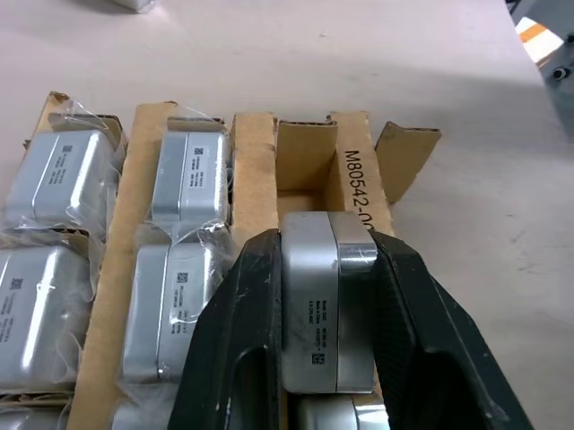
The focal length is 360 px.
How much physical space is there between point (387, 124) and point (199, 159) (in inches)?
3.08

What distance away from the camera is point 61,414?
95 mm

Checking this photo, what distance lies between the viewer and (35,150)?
127mm

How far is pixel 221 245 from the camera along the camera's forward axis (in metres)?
0.12

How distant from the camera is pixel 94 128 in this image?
0.14 m

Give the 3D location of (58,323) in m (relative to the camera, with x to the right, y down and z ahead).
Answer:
(-0.066, 0.031, 0.102)

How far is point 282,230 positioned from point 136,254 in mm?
51

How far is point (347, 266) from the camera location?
0.256 ft

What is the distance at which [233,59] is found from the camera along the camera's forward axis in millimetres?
241

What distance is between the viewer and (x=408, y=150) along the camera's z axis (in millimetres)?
156

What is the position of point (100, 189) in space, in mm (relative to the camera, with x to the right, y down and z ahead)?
(-67, -10, 128)

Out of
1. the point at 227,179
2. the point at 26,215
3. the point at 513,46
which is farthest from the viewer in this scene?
the point at 513,46

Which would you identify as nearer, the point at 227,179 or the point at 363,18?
the point at 227,179

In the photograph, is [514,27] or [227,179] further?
[514,27]

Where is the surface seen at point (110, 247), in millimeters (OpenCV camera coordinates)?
(-60, 10, 120)

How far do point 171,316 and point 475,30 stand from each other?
0.32m

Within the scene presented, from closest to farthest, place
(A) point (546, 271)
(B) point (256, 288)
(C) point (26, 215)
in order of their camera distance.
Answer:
(B) point (256, 288), (C) point (26, 215), (A) point (546, 271)

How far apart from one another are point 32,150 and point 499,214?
0.22m

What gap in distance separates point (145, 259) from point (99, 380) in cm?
3.6

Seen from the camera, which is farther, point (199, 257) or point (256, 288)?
point (199, 257)

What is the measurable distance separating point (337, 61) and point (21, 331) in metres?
0.23

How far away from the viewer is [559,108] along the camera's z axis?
0.24 meters

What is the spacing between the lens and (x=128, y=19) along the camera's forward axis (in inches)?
10.11
